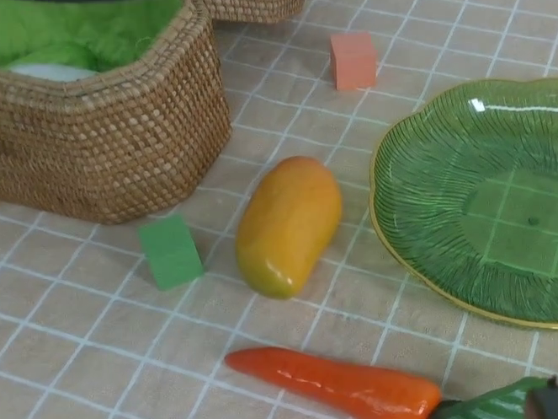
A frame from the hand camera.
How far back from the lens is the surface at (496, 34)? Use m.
0.722 metres.
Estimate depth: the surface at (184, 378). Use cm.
50.0 centimetres.
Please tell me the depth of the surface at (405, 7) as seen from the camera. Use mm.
768 millimetres.
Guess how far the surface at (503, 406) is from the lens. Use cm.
43.1 centimetres.
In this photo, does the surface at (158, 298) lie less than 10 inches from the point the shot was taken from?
No.
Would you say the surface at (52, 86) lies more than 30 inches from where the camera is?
No.
